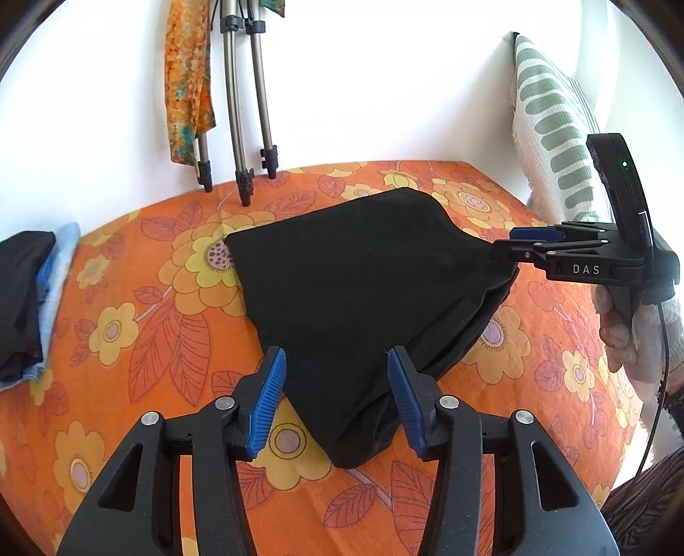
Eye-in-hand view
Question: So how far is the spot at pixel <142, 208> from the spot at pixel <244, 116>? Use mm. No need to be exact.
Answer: Around 215mm

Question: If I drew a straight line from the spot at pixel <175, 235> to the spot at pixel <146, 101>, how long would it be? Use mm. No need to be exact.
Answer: Around 203mm

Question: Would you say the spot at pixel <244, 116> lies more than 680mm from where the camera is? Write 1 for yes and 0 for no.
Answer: 0

